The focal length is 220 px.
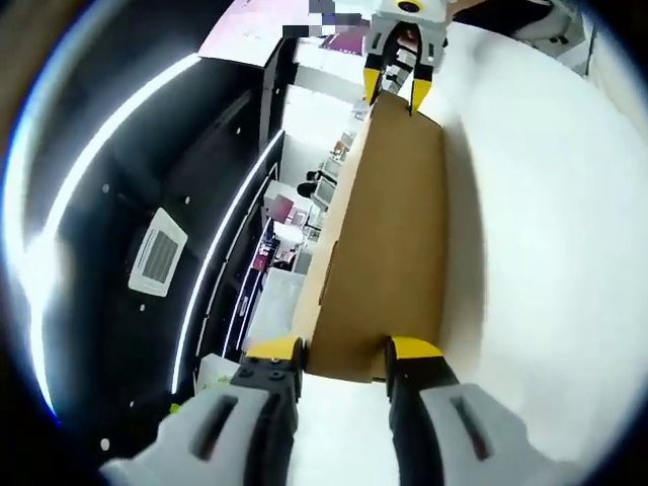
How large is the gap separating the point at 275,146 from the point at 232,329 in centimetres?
497.3

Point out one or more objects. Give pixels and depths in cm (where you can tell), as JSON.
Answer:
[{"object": "square vent", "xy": [155, 254]}, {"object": "long brown cardboard shoe box", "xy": [390, 244], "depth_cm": 14.1}, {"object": "white bench", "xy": [547, 233]}]

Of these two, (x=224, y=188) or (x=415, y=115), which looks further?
(x=224, y=188)

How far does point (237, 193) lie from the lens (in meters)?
3.980

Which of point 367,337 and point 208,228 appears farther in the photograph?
point 208,228

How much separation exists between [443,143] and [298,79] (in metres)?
4.993

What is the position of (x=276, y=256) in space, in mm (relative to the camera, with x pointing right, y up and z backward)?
(-1056, -183, -3505)

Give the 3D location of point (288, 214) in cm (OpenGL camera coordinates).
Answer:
(-92.0, 56.8, -372.5)

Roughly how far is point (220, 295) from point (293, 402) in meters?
5.402

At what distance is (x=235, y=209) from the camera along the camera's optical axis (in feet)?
13.775

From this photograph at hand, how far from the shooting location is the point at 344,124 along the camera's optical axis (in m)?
4.409

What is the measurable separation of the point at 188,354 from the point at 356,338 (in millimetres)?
5004

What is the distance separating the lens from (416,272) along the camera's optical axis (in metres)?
0.143

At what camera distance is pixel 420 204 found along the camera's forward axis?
0.547 ft

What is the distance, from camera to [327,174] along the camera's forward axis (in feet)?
10.588

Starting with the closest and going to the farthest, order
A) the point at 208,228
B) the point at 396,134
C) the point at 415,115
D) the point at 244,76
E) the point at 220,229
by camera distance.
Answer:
the point at 396,134 < the point at 415,115 < the point at 244,76 < the point at 208,228 < the point at 220,229

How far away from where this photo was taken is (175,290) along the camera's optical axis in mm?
2544

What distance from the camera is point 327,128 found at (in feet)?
15.066
